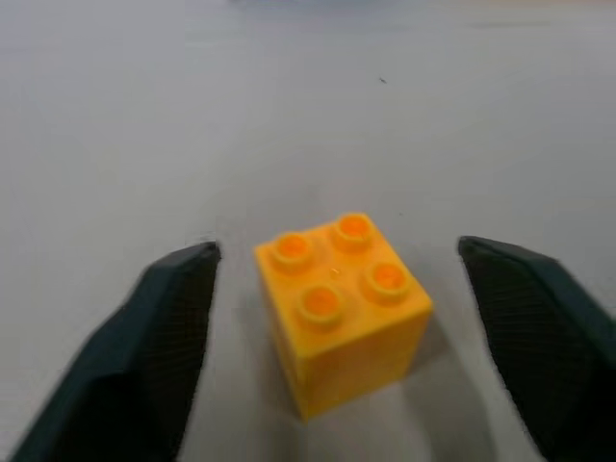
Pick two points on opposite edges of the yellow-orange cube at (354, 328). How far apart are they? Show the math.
Real size ≈ 4.4 cm
Edges: (315, 228), (377, 387)
Apparent size = √((377 − 315)² + (387 − 228)²) = 171 px
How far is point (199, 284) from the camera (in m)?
0.084
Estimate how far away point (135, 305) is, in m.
0.066
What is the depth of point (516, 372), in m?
0.076
